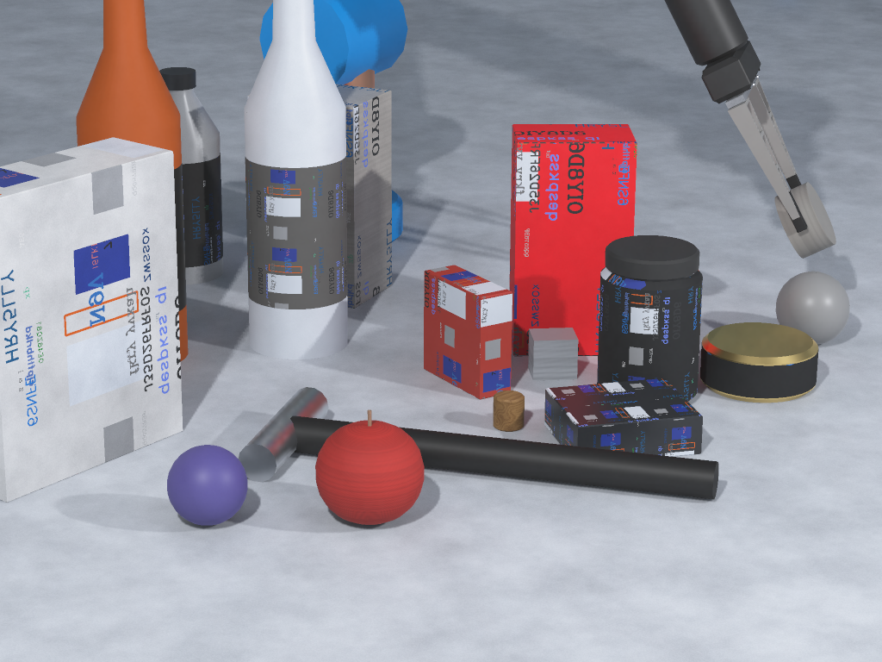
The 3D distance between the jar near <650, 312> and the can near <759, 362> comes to 0.3 ft.
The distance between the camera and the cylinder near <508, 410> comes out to 5.1 ft.
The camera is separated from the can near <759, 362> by 5.2 ft.
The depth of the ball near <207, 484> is 4.5 ft.
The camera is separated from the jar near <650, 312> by 5.1 ft.
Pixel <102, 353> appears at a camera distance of 4.8 ft.
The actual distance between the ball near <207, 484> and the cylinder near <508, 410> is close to 0.9 ft.
